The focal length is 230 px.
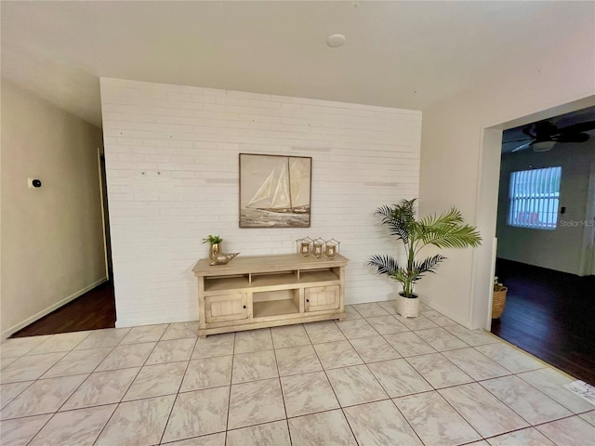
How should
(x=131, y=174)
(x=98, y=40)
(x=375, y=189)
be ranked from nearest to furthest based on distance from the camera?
(x=98, y=40), (x=131, y=174), (x=375, y=189)

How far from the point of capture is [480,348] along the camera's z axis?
2.27 metres

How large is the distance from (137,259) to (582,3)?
4.26 m

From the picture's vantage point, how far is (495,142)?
250cm

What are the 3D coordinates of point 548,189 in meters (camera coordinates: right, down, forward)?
(5.27, -0.71, 4.92)

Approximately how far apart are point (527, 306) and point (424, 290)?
1.37 m

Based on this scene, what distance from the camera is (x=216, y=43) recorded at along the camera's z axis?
1938 mm

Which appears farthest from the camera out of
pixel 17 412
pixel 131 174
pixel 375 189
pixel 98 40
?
pixel 375 189

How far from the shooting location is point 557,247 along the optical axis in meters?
4.82

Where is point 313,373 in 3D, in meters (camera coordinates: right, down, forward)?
(0.13, 1.24, 1.93)

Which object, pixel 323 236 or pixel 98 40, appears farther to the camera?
pixel 323 236

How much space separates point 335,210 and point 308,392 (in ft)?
6.77

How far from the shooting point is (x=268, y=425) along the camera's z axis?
1474 millimetres

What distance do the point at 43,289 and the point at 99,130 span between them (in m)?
2.67

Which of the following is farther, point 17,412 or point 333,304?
point 333,304

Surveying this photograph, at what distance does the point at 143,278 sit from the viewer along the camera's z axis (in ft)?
8.79

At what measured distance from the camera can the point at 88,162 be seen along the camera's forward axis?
12.3ft

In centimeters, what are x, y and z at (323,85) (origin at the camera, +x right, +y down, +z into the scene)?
(29, -154, 263)

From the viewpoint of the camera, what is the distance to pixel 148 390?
1752 millimetres

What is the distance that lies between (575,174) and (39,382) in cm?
816

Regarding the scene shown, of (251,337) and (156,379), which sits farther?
(251,337)

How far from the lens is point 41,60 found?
7.00ft

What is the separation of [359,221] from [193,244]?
2.16 metres
